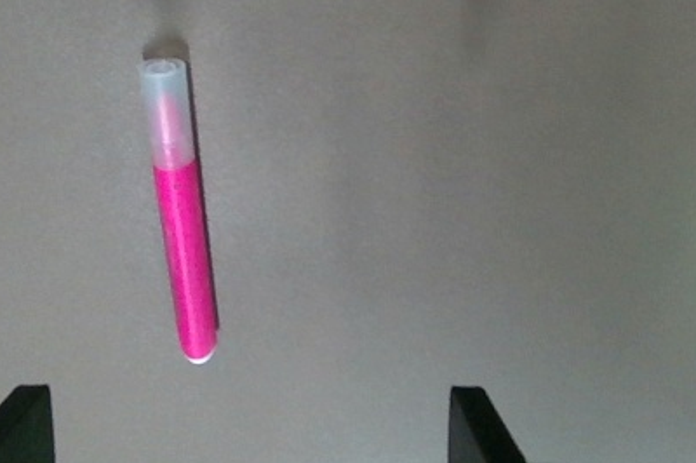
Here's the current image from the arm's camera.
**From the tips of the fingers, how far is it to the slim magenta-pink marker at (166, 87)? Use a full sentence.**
The separation between the fingertips and the slim magenta-pink marker measures 11.0 cm.

